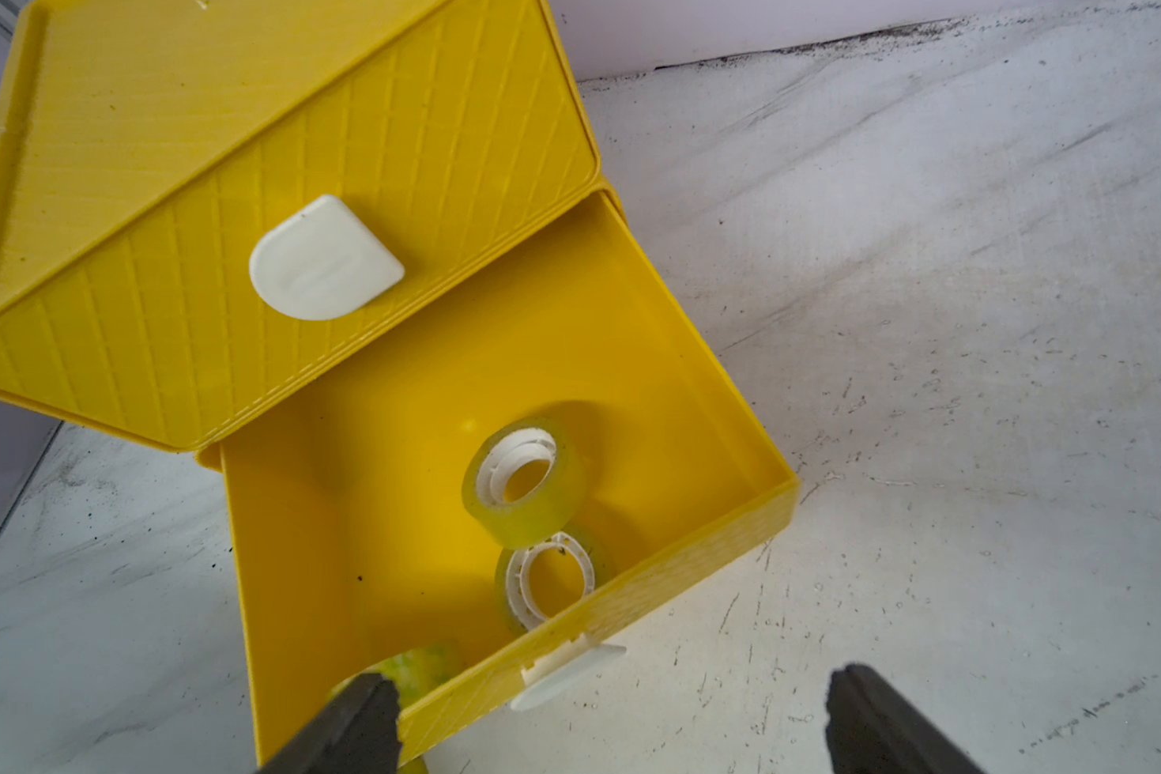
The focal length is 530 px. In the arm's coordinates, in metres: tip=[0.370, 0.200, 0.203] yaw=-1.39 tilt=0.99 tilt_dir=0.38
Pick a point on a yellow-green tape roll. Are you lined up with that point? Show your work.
Yellow-green tape roll: at (529, 518)
Where the gripper would land if lowered vertically: (726, 703)
Error right in the image ≈ -0.055 m
Error up in the image ≈ 0.057 m
Image right, in the arm's axes = (cos(yaw), sin(yaw)) = (cos(-1.39), sin(-1.39)) = (0.180, -0.984)
Image up, in the arm's axes = (-sin(yaw), cos(yaw)) = (0.984, 0.180)
Move = error right · image right + error up · image up = -0.055 · (0.180, -0.984) + 0.057 · (0.984, 0.180) = (0.046, 0.064) m
New position = tip + move = (0.370, 0.200) + (0.046, 0.064) = (0.416, 0.264) m
Distance to move = √(0.046² + 0.064²) = 0.079 m
Lined up (within 0.02 m)? 0.079 ≥ 0.02, so no
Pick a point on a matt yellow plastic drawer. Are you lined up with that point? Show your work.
Matt yellow plastic drawer: at (239, 73)
Where the gripper would land if lowered vertically: (726, 703)
Error right in the image ≈ -0.101 m
Error up in the image ≈ 0.152 m
Image right, in the arm's axes = (cos(yaw), sin(yaw)) = (cos(-1.39), sin(-1.39)) = (0.180, -0.984)
Image up, in the arm's axes = (-sin(yaw), cos(yaw)) = (0.984, 0.180)
Move = error right · image right + error up · image up = -0.101 · (0.180, -0.984) + 0.152 · (0.984, 0.180) = (0.131, 0.127) m
New position = tip + move = (0.370, 0.200) + (0.131, 0.127) = (0.501, 0.327) m
Distance to move = √(0.131² + 0.127²) = 0.182 m
Lined up (within 0.02 m)? 0.182 ≥ 0.02, so no
